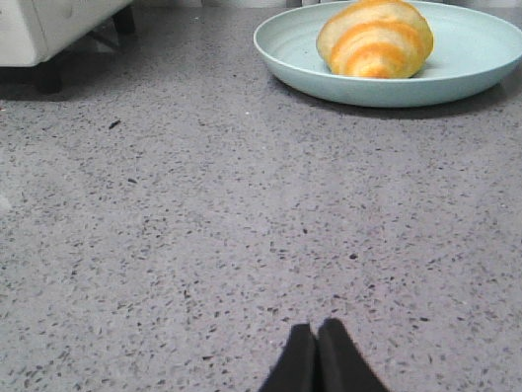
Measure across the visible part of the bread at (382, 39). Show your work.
Physical size ~ 8.5 cm
Edge pixels: (317, 39), (433, 39)
Size in the image = 433 - 317 = 116 px
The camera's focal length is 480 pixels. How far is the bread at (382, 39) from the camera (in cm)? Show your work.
Depth = focal length * physical size / size in the image = 480 * 8.5 / 116 = 35.2 cm
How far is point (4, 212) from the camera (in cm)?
23.5
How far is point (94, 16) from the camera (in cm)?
37.4
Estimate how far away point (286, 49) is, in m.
0.395
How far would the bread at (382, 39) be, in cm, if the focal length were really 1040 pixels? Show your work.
Depth = focal length * physical size / size in the image = 1040 * 8.5 / 116 = 76.2 cm
